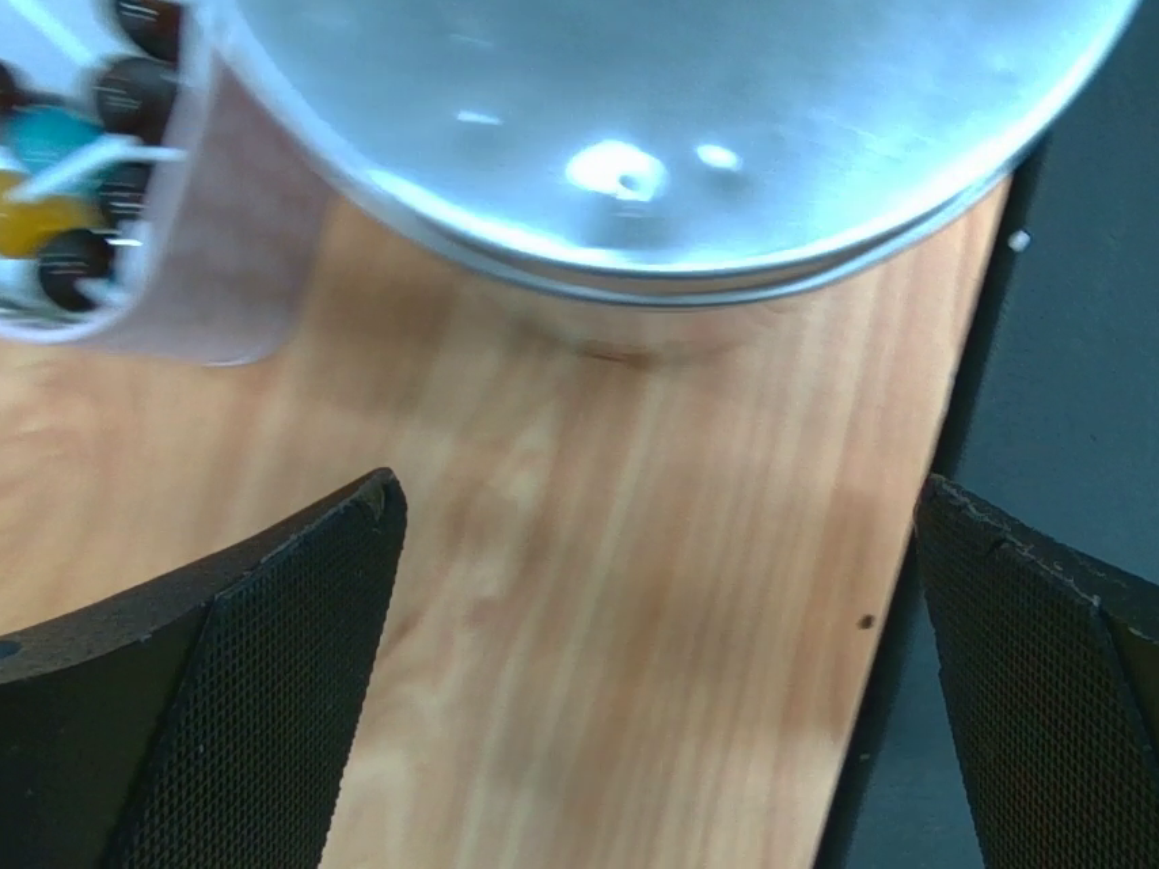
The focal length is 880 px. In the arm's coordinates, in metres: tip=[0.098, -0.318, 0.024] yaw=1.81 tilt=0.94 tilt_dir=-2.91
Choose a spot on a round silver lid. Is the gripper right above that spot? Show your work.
Round silver lid: at (645, 90)
Going straight down, the gripper lands at: (656, 495)
Offset right in the picture ≈ -0.002 m
Offset up in the picture ≈ 0.035 m
Picture right, in the arm's axes = (cos(yaw), sin(yaw)) = (cos(1.81), sin(1.81)) = (-0.237, 0.972)
Picture up, in the arm's axes = (-sin(yaw), cos(yaw)) = (-0.972, -0.237)
Move = offset right · picture right + offset up · picture up = -0.002 · (-0.237, 0.972) + 0.035 · (-0.972, -0.237) = (-0.034, -0.010) m
New position = tip + move = (0.098, -0.318) + (-0.034, -0.010) = (0.064, -0.328) m
Distance to move = √((-0.034)² + (-0.010)²) = 0.035 m
Lined up (within 0.02 m)? 0.035 ≥ 0.02, so no
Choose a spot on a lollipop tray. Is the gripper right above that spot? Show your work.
Lollipop tray: at (54, 192)
Going straight down, the gripper lands at: (656, 495)
Offset right in the picture ≈ -0.104 m
Offset up in the picture ≈ 0.052 m
Picture right, in the arm's axes = (cos(yaw), sin(yaw)) = (cos(1.81), sin(1.81)) = (-0.237, 0.972)
Picture up, in the arm's axes = (-sin(yaw), cos(yaw)) = (-0.972, -0.237)
Move = offset right · picture right + offset up · picture up = -0.104 · (-0.237, 0.972) + 0.052 · (-0.972, -0.237) = (-0.026, -0.113) m
New position = tip + move = (0.098, -0.318) + (-0.026, -0.113) = (0.072, -0.431) m
Distance to move = √((-0.026)² + (-0.113)²) = 0.116 m
Lined up (within 0.02 m)? 0.116 ≥ 0.02, so no
